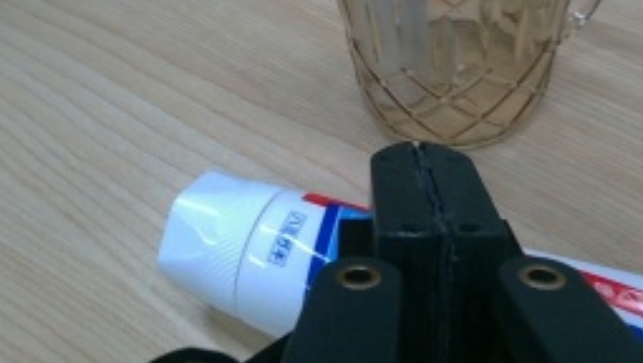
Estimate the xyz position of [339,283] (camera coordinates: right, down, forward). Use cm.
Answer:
(0.2, 1.3, 7.1)

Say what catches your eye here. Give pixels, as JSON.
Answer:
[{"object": "amber glass cup", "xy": [455, 3]}]

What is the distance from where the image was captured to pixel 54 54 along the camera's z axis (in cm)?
26.4

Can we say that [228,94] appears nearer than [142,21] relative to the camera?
Yes

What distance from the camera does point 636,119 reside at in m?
0.183

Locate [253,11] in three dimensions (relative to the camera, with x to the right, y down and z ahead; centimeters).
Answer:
(-3.1, -8.0, 25.6)

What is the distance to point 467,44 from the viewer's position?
0.154 metres

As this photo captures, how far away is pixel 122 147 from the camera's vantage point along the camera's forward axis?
224 millimetres

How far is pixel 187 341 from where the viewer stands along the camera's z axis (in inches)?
6.83

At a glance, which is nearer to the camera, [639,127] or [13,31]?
[639,127]

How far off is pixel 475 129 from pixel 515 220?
0.110ft

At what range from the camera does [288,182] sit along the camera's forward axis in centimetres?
19.8

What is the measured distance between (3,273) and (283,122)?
110 mm

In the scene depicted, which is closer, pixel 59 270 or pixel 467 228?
pixel 467 228

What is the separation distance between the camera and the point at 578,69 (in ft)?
0.657

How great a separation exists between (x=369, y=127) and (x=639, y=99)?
99mm

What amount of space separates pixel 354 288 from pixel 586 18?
18.3 centimetres

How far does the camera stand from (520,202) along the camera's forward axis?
0.577ft
